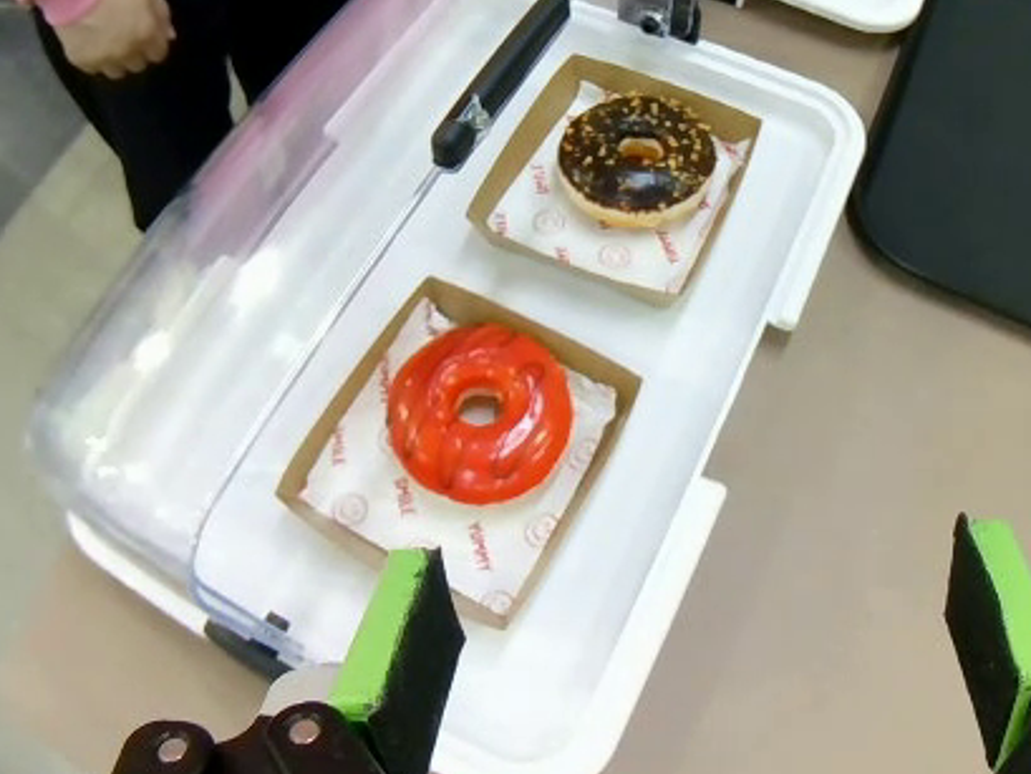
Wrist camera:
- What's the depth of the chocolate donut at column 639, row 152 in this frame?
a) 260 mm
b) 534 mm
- b)
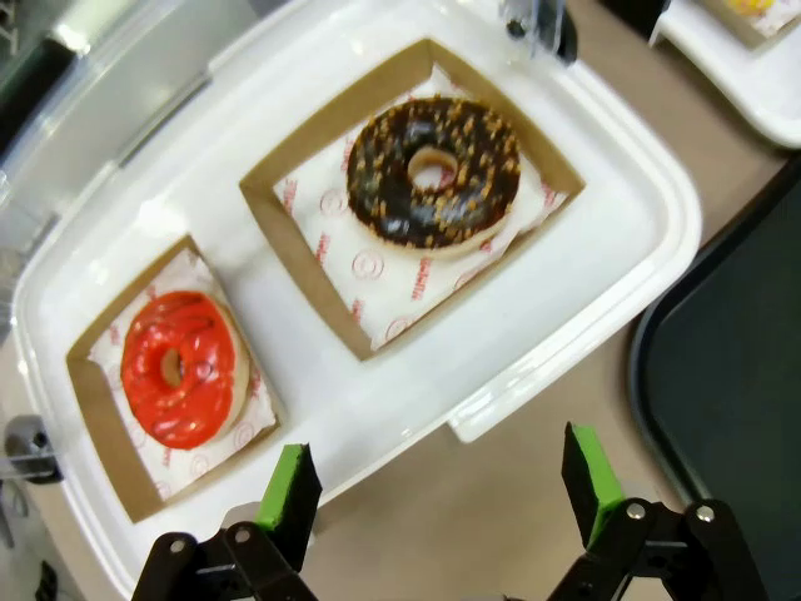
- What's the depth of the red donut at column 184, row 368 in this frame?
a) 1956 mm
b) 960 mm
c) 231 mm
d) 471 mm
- c)
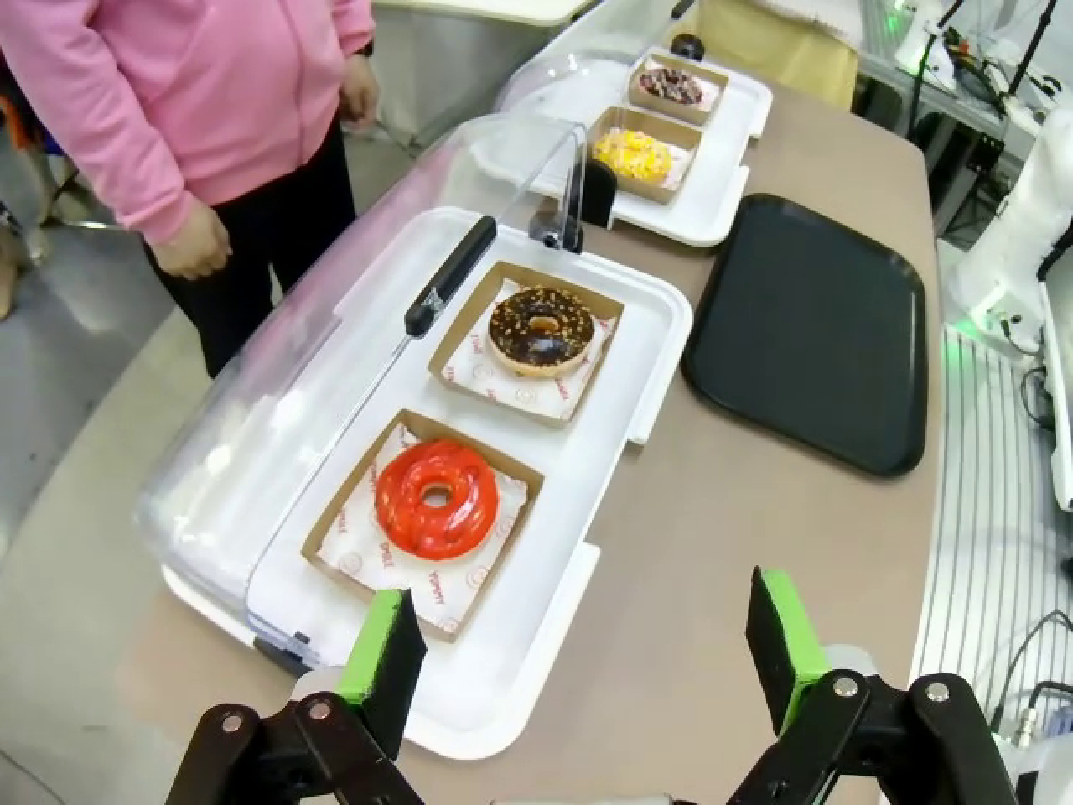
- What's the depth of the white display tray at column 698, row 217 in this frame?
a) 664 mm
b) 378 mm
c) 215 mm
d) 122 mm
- a)
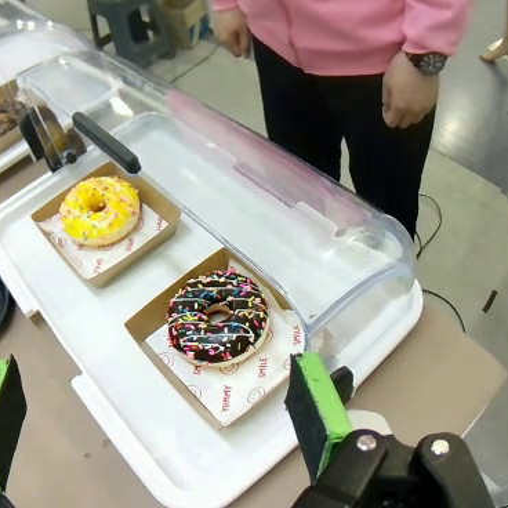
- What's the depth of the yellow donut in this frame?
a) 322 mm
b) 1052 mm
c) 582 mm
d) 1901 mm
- c)
